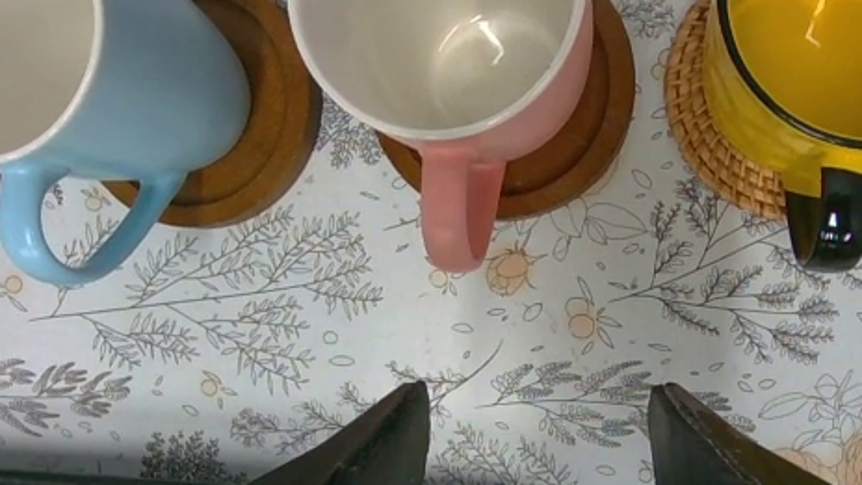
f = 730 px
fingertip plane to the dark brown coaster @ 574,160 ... 15.1 cm
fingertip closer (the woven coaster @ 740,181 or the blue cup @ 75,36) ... the woven coaster
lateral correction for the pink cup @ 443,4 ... left
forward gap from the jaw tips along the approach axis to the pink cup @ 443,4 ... 18.0 cm
